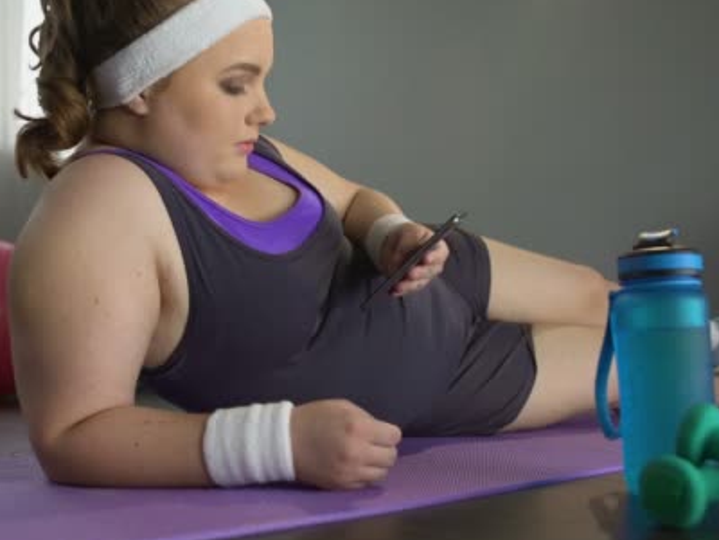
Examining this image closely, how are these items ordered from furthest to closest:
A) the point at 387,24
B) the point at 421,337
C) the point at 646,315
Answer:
the point at 387,24, the point at 421,337, the point at 646,315

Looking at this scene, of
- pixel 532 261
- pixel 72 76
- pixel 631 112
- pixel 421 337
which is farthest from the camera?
pixel 631 112

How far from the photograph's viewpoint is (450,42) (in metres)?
3.19

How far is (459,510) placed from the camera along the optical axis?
71 centimetres

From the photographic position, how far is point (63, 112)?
89cm

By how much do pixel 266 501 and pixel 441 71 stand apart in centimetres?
265

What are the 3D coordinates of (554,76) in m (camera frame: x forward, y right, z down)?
(2.97, 0.67, -0.66)

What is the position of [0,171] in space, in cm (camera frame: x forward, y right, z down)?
(289, -117, -32)

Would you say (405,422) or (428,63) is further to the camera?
(428,63)

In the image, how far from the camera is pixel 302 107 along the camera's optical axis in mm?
3518

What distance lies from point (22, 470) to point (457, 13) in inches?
101

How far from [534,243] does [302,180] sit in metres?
2.01

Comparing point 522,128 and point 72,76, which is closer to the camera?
point 72,76

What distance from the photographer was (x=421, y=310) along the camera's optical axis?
107cm

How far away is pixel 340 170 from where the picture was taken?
341 centimetres

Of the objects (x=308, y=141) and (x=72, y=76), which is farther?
(x=308, y=141)

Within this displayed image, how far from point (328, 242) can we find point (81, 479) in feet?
1.19

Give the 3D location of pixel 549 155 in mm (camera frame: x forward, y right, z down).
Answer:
(2962, 645, -388)

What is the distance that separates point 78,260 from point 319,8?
9.60ft

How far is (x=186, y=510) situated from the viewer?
0.71 meters

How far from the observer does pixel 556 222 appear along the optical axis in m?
2.93

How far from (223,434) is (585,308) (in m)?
0.74

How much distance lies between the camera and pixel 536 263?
1.29 metres
